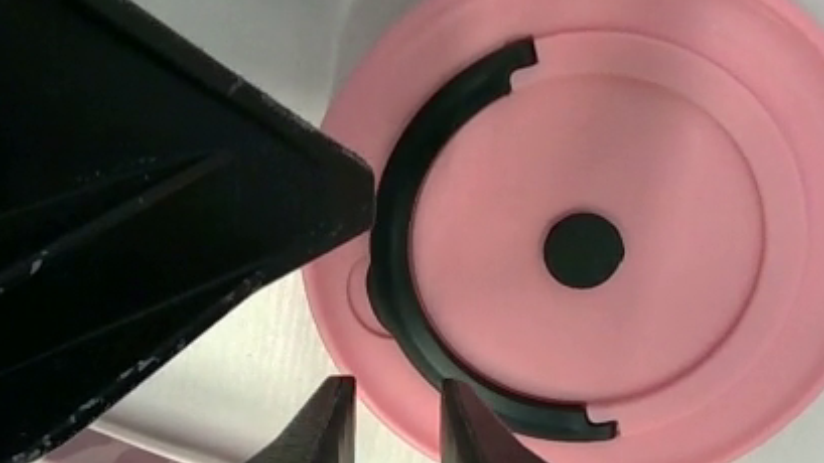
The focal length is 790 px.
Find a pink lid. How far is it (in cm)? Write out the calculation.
Location: (649, 234)
Opposite edges: (446, 355), (813, 23)
Apparent size = √((813 - 446)² + (355 - 23)²) = 495 px
True size ≈ 10.0 cm
Distance = focal length · true size / apparent size = 790 · 10.0 / 495 = 16.0 cm
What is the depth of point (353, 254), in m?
0.176
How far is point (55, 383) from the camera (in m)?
0.103
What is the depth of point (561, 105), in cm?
16.0
